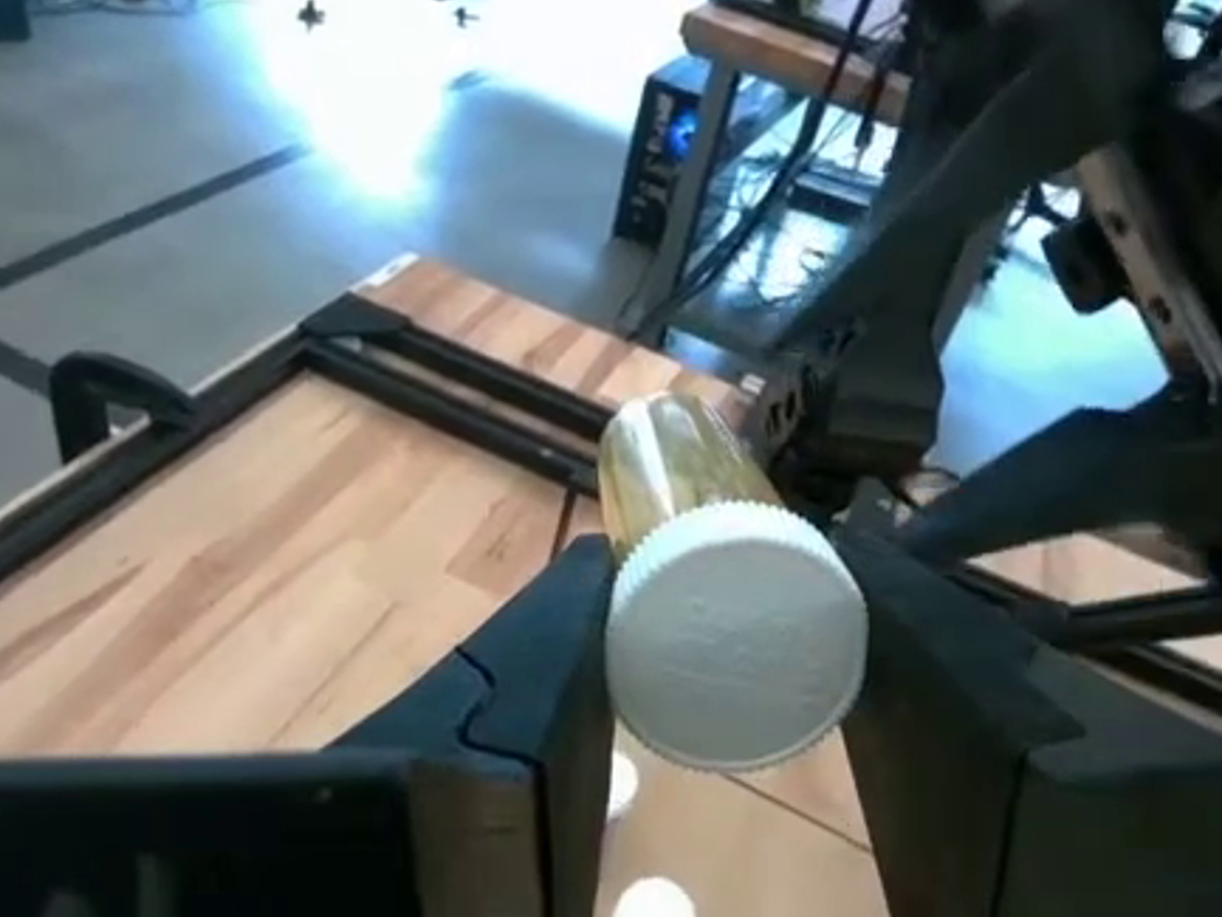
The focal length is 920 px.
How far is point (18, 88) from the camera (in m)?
2.752
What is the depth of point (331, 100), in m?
3.132
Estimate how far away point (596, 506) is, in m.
0.617
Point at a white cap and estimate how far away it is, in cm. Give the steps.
Location: (737, 616)
Edges: (736, 503), (736, 768)
Size in pixels = 768 − 503 = 265 px
Actual size ≈ 2.7 cm
Distance = focal length × actual size / size in pixels = 920 × 2.7 / 265 = 9.4 cm
